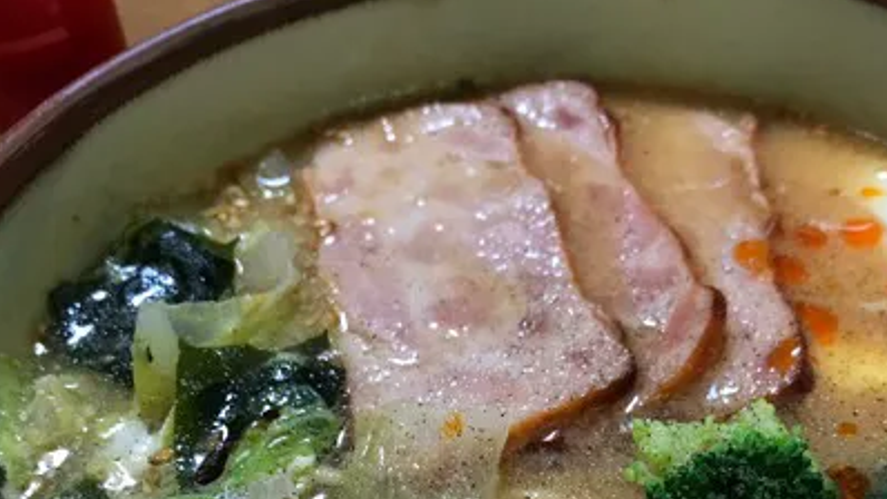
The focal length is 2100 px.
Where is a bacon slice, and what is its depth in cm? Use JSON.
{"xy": [457, 272], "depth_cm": 33.5}
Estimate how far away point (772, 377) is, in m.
0.319
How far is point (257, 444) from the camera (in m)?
0.305
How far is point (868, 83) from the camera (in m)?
0.357
